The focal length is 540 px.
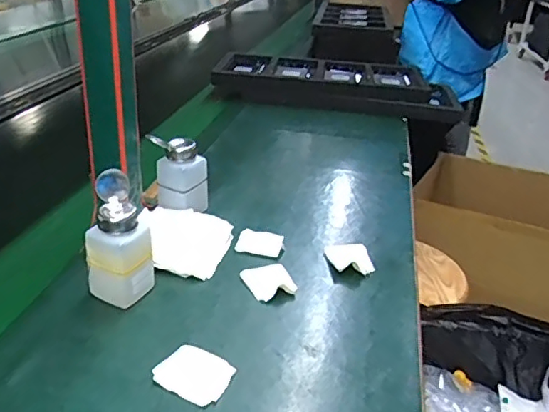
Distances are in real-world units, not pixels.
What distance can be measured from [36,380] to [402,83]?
982mm

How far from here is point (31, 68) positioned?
228.4cm

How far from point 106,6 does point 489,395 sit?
721 millimetres

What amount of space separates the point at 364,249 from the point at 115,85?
13.48 inches

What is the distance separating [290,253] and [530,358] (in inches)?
15.83

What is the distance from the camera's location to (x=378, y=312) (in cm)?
57.2

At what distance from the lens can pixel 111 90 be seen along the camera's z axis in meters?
0.567

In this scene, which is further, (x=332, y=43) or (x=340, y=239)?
(x=332, y=43)

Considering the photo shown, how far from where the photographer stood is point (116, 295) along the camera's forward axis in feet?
1.770

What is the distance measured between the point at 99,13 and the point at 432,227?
3.280ft

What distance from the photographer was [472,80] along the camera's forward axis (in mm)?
1523

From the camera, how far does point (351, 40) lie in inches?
56.54

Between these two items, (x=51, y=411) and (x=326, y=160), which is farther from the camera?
(x=326, y=160)

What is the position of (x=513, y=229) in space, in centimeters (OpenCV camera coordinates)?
(52.8, 5.3, 123.3)

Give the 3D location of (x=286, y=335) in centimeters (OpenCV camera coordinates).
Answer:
(1.2, 12.7, 53.5)

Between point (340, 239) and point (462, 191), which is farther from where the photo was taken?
point (462, 191)

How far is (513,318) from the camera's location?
781 millimetres

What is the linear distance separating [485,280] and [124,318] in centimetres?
103.6

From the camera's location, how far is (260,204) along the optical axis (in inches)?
30.31

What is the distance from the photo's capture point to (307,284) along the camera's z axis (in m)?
0.606

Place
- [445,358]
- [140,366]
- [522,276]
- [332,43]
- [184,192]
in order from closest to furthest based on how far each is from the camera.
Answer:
[140,366] < [184,192] < [445,358] < [522,276] < [332,43]

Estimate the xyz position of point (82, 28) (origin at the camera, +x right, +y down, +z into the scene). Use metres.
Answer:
(-0.197, -0.182, 0.544)

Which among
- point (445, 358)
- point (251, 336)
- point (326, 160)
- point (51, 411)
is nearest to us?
point (51, 411)
